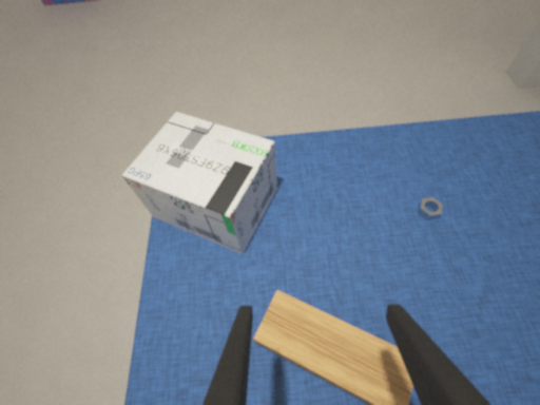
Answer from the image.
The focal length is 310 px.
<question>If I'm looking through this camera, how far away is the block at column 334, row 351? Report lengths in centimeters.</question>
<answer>22.8</answer>
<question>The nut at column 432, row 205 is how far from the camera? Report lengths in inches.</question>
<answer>12.1</answer>
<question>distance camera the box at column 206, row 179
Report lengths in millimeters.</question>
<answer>252</answer>
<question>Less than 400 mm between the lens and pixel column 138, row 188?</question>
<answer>yes</answer>
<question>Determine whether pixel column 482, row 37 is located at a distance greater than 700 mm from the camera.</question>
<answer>yes</answer>
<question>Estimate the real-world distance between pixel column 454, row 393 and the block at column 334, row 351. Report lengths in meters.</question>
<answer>0.144</answer>
